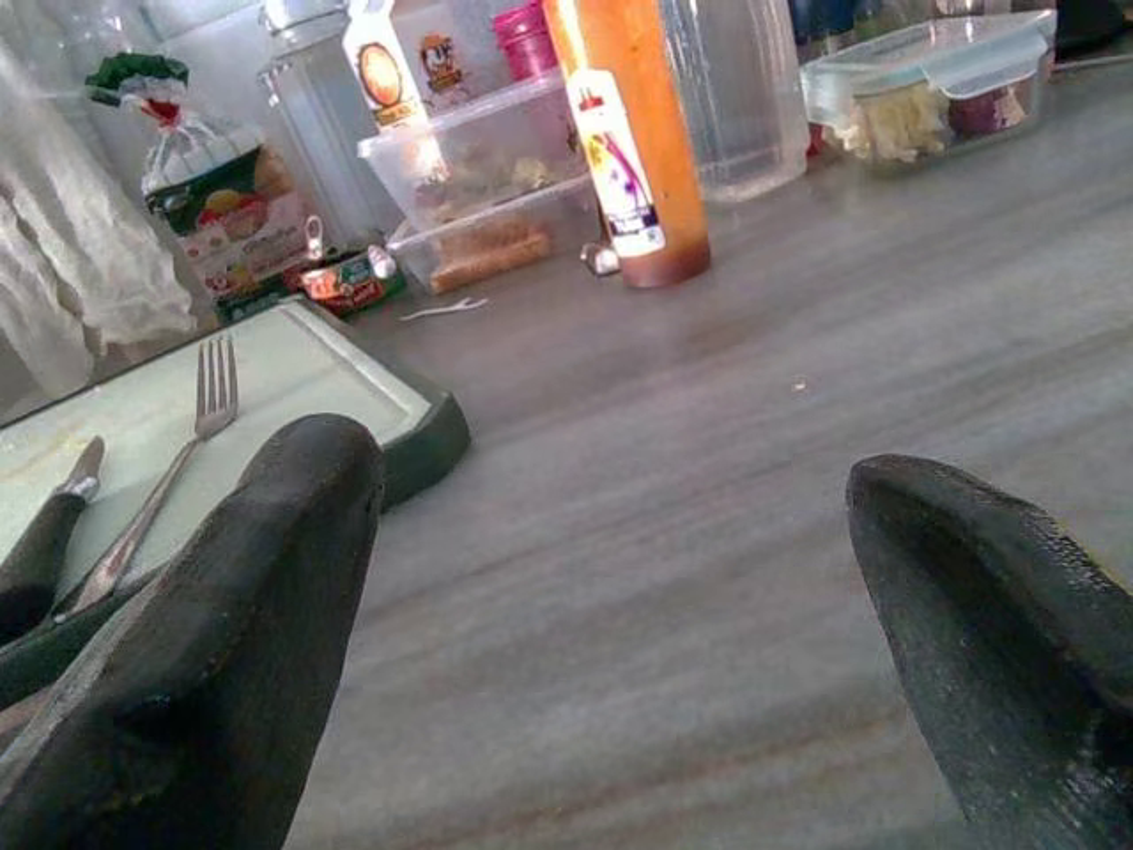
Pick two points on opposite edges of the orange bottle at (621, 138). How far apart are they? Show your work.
True size ≈ 5.1 cm
Edges: (585, 149), (682, 122)
Size in the image = √((682 - 585)² + (149 - 122)²) = 101 px
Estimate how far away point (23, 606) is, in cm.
24.0
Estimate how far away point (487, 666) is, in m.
0.186
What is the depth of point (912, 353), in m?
0.251
